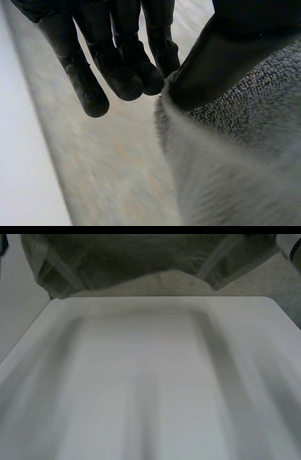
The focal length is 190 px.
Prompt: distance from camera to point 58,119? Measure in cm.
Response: 72.8

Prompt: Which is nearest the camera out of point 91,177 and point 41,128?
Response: point 91,177

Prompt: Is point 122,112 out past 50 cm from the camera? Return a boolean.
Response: true

